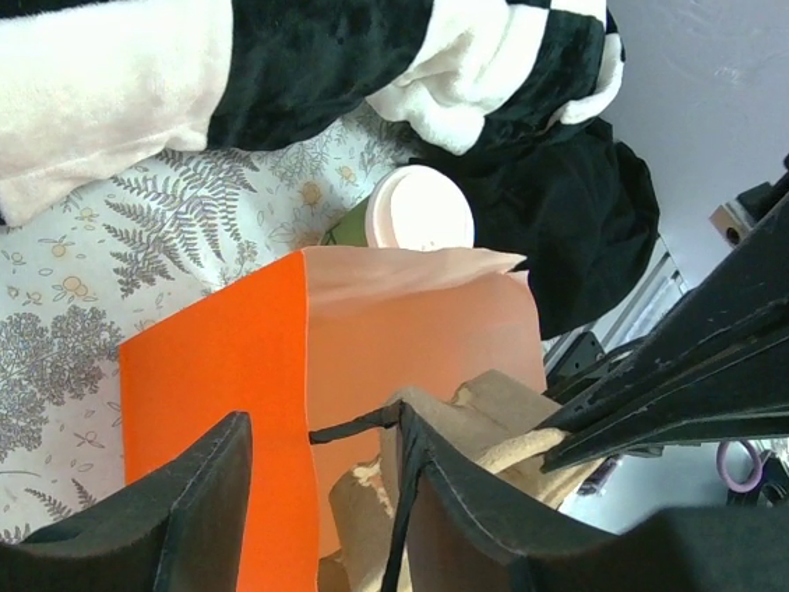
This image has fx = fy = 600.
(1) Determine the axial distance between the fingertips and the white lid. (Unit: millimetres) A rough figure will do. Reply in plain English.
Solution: That'd be 256 mm.
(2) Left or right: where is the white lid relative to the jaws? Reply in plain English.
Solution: Right, no doubt.
